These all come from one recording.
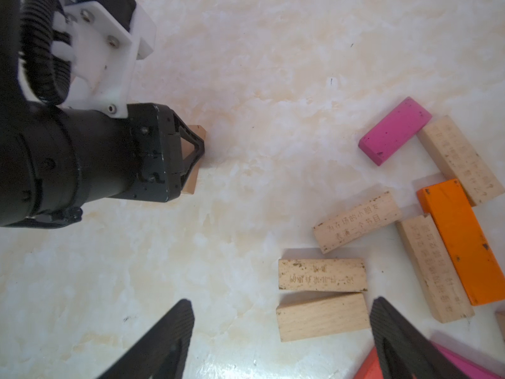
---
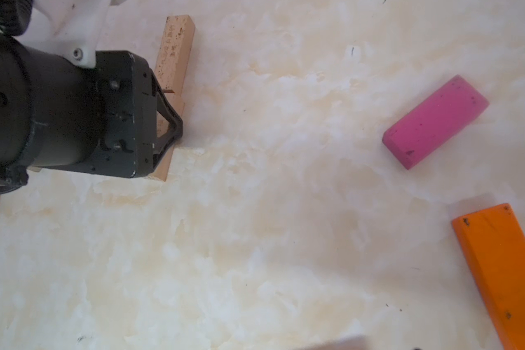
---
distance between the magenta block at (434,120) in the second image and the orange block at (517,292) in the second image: 11.0 cm.
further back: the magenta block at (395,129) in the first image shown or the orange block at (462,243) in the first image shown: The magenta block.
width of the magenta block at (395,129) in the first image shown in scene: 3.0 cm.
